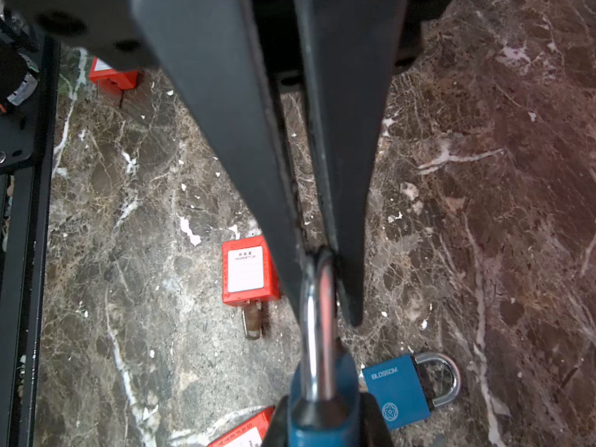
Question: Is the spot at (188, 181) nearer the camera than the spot at (229, 347), or is it the reverse? Reply in plain English.
Answer: The spot at (229, 347) is nearer the lens.

Question: What's the depth of the spot at (20, 276) in this frame in millimeters? Reply in plain English.
Answer: About 295 mm from the camera.

Question: Q: distance between the spot at (428, 245) and the spot at (20, 276) in millimeters? Reply in plain English.
Answer: Just about 359 mm.

Question: Find the real distance, not the image one, between the spot at (498, 60) and the spot at (394, 155). (in millimeters) Reply in plain English.
Answer: My estimate is 133 mm.

Question: Tell me the depth offset from the spot at (441, 271) to the spot at (498, 60). (in millimeters) Reply in plain English.
Answer: Estimated 50 mm.

Question: depth of the spot at (428, 245)
(in millimeters) Reply in plain English.
Answer: It's about 228 mm away.

Question: Camera distance of the spot at (394, 155) in millimeters? Reply in plain English.
Answer: 259 mm or so.

